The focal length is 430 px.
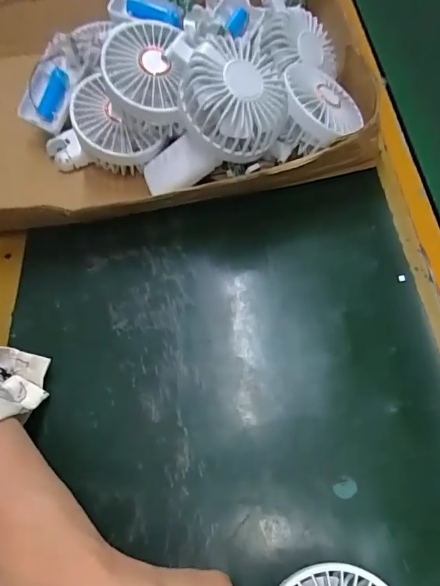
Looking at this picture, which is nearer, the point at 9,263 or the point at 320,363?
the point at 320,363

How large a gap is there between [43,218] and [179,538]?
0.954 ft

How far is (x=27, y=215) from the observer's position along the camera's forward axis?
1.333 feet

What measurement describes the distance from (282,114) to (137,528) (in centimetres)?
35.5

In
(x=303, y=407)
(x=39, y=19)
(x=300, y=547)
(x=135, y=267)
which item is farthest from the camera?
(x=39, y=19)

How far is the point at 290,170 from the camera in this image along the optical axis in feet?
1.322

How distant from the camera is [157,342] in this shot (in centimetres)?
35.9

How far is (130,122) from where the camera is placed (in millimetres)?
433

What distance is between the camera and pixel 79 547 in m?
0.206

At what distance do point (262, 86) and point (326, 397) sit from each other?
25.4 centimetres

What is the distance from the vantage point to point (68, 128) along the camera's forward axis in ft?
1.624

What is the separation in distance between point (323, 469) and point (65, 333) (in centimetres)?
23.7

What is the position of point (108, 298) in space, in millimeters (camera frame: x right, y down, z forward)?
(-92, 10, 383)

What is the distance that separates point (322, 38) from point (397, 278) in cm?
26.5

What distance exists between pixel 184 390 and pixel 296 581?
161mm

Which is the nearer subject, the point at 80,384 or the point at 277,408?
the point at 277,408

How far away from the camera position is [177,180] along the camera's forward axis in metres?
0.452

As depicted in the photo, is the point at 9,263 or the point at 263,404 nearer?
the point at 263,404

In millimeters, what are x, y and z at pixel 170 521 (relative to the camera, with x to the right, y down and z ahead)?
(-34, 158, 274)

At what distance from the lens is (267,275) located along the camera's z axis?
15.77 inches

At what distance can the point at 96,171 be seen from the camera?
1.556 feet

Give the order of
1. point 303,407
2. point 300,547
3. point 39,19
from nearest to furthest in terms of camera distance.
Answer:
point 300,547
point 303,407
point 39,19

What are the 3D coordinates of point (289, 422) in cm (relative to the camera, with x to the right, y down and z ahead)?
(5.3, 9.9, 30.5)
